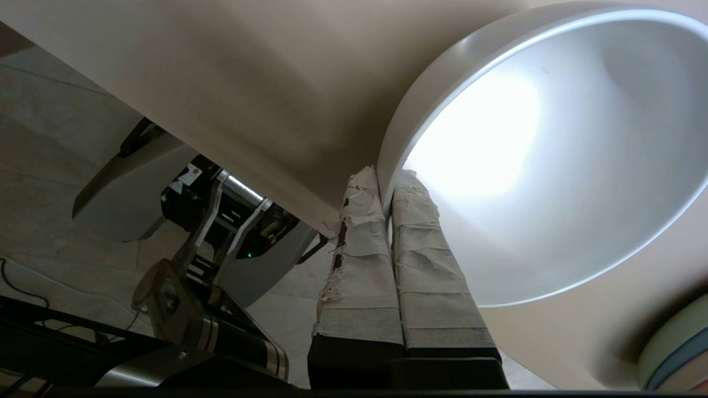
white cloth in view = Nope
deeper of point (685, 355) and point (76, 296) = Point (76, 296)
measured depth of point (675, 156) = 0.11 metres
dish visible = Yep
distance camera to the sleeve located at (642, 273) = Not in frame
